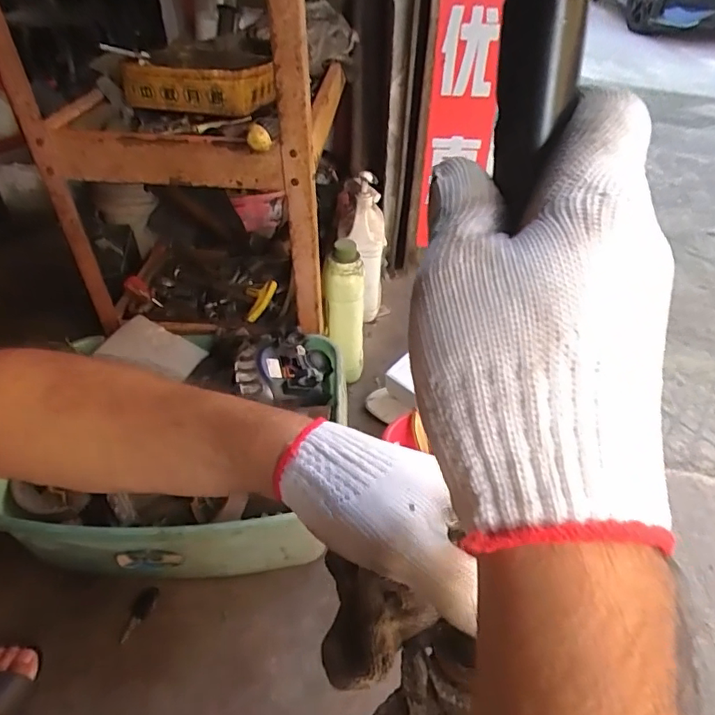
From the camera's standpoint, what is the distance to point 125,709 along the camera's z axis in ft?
1.950

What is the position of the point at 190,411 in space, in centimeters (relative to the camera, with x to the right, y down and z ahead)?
(-9.0, 2.9, 28.4)

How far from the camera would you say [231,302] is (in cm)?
93.8

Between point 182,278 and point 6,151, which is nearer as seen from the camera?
point 182,278

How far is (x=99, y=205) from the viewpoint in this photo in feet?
3.843

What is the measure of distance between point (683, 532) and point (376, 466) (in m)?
0.761

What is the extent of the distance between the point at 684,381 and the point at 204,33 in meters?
1.255

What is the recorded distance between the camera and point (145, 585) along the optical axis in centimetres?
70.3

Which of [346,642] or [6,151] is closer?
[346,642]

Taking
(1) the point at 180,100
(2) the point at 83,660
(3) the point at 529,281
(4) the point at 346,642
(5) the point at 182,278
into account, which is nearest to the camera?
(3) the point at 529,281

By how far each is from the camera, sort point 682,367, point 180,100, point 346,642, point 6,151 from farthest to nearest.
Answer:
1. point 6,151
2. point 682,367
3. point 180,100
4. point 346,642

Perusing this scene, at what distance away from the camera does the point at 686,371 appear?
1128 millimetres

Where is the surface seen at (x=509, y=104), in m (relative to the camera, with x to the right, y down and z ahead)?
(0.050, -0.082, 0.172)

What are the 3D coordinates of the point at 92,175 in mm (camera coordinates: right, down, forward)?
(-352, -242, 699)

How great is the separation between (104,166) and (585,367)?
0.730 m

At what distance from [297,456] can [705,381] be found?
1.157m

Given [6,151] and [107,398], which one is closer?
[107,398]

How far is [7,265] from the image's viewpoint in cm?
125.5

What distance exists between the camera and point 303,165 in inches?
25.81

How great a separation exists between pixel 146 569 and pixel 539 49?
69.1 centimetres

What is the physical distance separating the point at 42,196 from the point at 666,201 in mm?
2153

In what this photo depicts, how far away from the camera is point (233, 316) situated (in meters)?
0.919

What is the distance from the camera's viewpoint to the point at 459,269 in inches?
5.43
